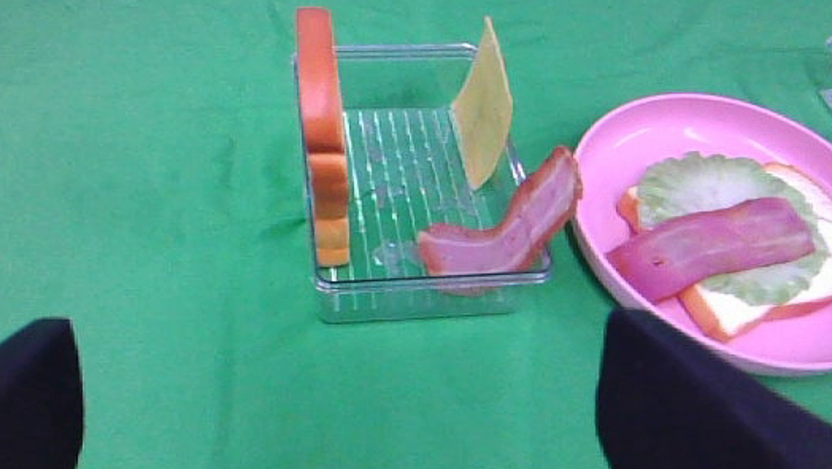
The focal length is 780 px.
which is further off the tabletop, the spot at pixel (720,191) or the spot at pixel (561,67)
the spot at pixel (720,191)
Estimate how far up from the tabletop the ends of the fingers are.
289 millimetres
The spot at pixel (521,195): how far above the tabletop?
49 millimetres
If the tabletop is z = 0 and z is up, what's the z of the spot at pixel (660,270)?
24 millimetres
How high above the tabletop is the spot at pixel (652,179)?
29 millimetres
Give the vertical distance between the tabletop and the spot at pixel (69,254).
0 millimetres
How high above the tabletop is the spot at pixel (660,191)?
29 millimetres
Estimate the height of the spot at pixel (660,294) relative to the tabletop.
19 millimetres
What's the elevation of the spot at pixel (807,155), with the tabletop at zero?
23 millimetres
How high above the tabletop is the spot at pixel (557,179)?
80 millimetres
